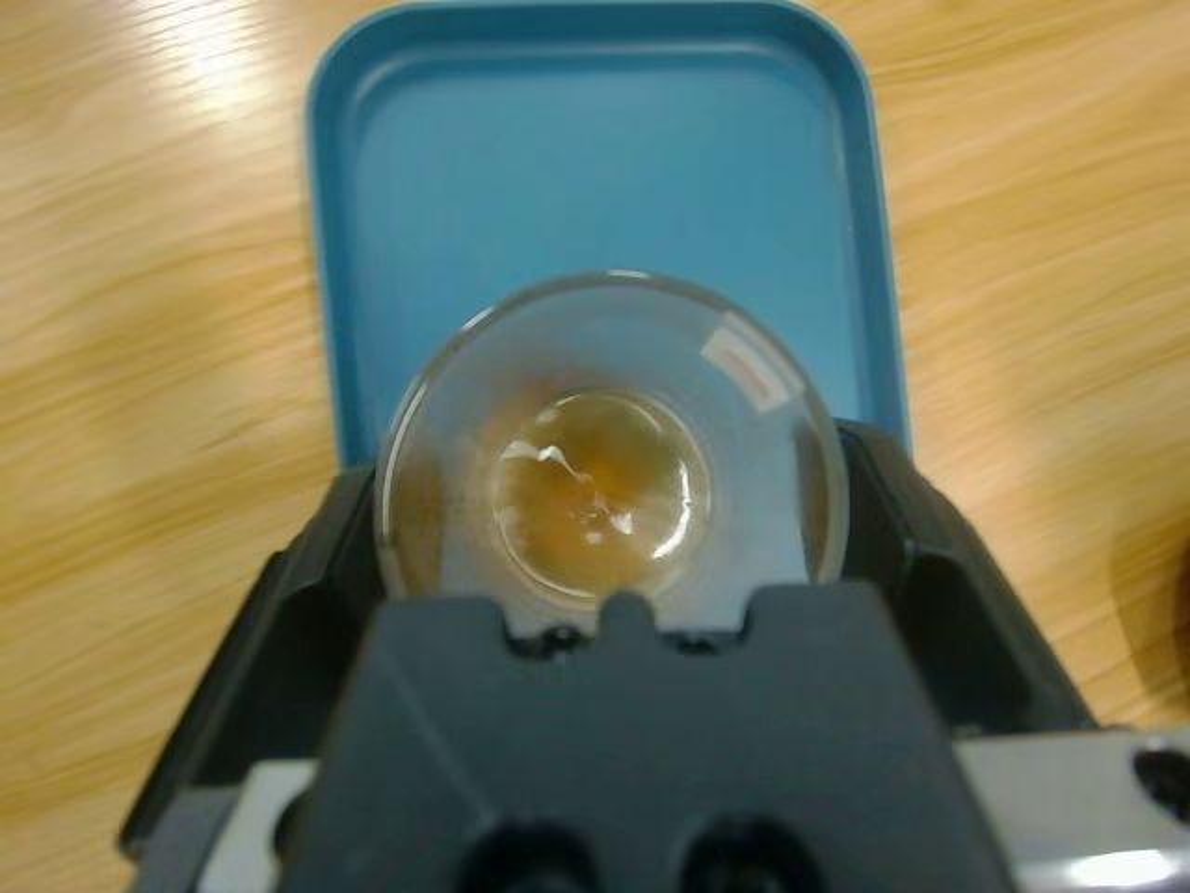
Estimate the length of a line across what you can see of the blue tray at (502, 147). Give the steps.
True span ≈ 17.5 cm
Opposite edges: (316, 235), (883, 213)
Apparent span = √((883 - 316)² + (235 - 213)²) = 567 px
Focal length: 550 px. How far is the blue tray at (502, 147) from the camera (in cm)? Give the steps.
Depth = focal length · true span / apparent span = 550 · 17.5 / 567 = 17.0 cm
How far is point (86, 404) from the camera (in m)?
0.165
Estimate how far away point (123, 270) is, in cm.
16.6
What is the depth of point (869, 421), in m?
0.182
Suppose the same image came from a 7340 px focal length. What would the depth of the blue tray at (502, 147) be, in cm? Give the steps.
Depth = focal length · true span / apparent span = 7340 · 17.5 / 567 = 226.5 cm
